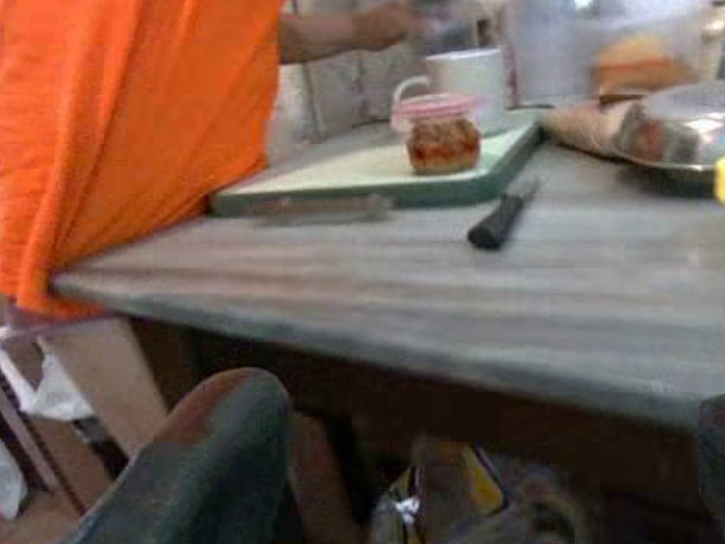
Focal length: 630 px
### The jar seen at (436,123) — how wide is it in reality (inches)?
2.4 in

### How far back from the lens is the orange shirt seen at (121,107) (inches)?
21.2 in

